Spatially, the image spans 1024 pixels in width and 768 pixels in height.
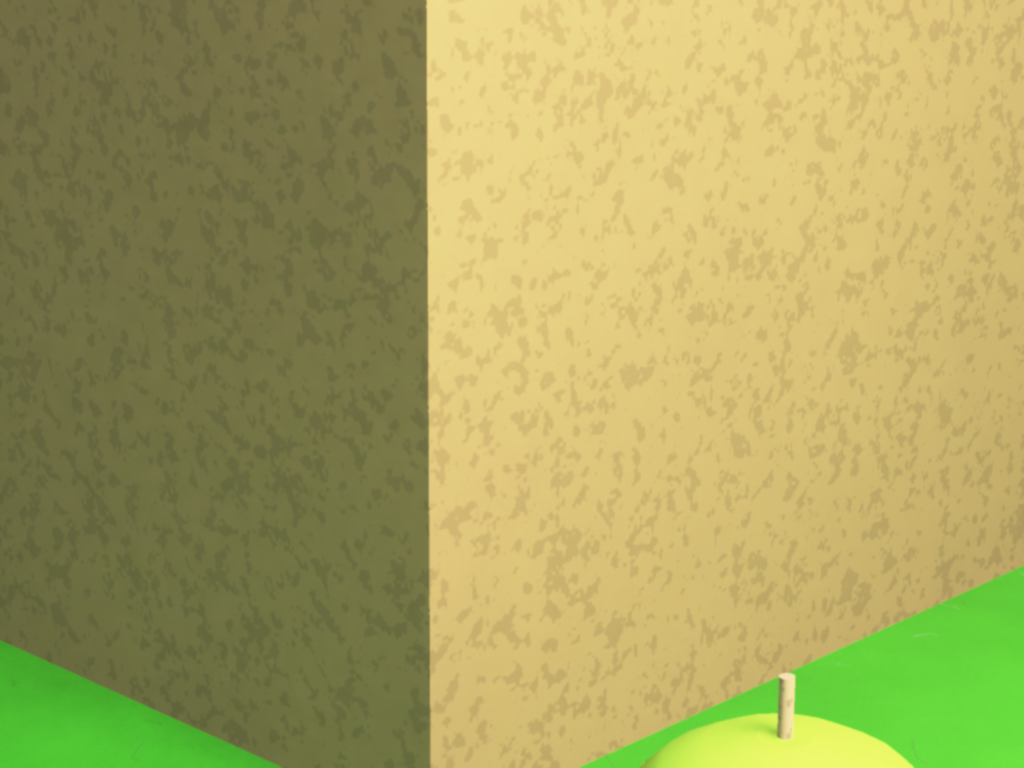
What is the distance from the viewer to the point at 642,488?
1.697 ft

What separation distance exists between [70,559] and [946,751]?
19.1cm

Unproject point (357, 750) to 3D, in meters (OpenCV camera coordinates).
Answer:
(-0.030, 0.072, 0.502)

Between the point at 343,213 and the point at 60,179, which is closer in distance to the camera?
the point at 343,213

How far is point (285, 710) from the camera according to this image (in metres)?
0.52

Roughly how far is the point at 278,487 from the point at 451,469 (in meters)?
0.04

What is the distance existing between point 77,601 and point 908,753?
18.1cm

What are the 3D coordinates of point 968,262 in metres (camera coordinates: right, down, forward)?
(0.104, -0.028, 0.588)

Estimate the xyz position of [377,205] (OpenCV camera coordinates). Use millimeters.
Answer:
(-24, -32, 466)

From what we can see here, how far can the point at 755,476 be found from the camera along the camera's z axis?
0.55m

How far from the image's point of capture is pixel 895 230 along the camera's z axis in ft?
1.85

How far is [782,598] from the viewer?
0.56 metres

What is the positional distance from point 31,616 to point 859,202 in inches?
8.04

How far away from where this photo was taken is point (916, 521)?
0.59 metres

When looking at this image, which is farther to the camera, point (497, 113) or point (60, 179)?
point (60, 179)

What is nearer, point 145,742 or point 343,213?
point 343,213

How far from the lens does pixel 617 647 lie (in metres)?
0.52

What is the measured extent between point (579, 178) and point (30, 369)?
5.51 inches

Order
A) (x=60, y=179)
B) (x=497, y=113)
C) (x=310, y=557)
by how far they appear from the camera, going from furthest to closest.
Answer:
(x=60, y=179)
(x=310, y=557)
(x=497, y=113)

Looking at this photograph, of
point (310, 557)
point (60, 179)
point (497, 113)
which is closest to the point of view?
point (497, 113)

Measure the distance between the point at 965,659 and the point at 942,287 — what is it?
8.4cm

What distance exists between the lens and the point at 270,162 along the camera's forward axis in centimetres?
48.4

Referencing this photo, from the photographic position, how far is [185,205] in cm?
50.5
